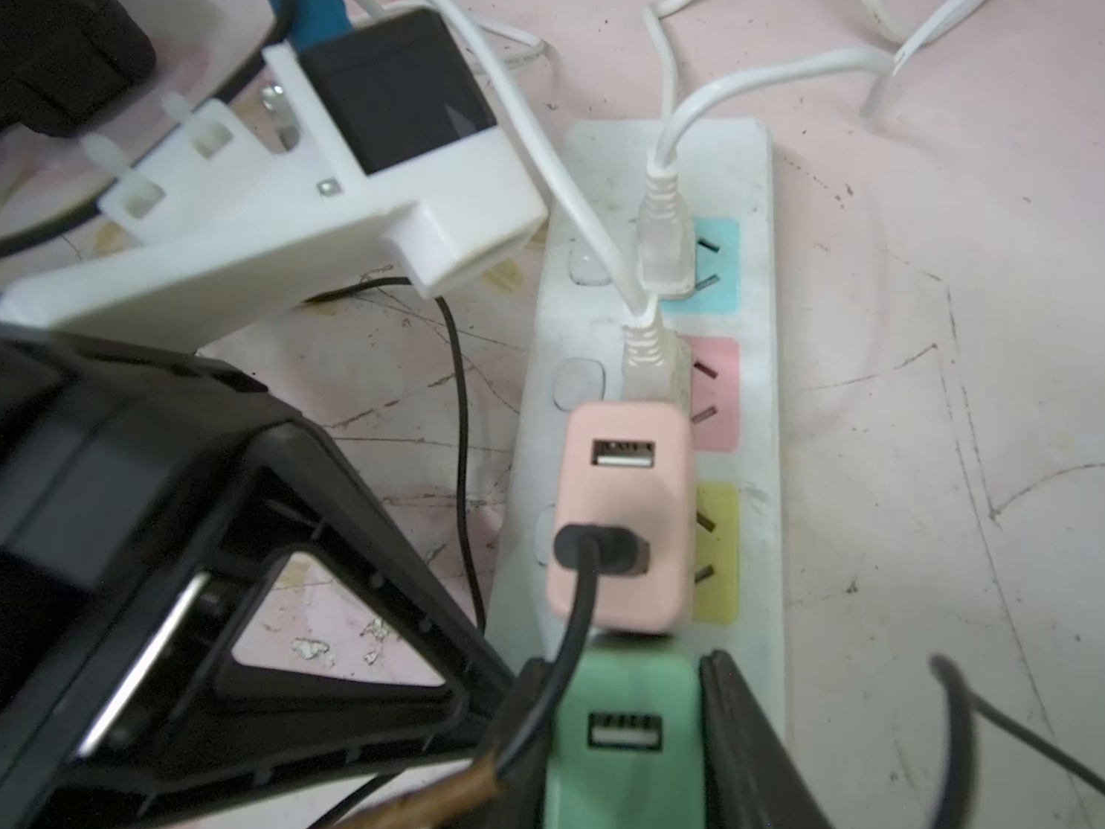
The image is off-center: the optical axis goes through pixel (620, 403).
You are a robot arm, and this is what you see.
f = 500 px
camera frame is x right, y down, z forward. where is the power strip, in cm?

(3.3, -2.3, 15.8)

Please state where the white plug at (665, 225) is relative to the camera as three numbers (x, y, z) in cm, using axes x right, y down, z forward.

(1.3, -4.5, 14.1)

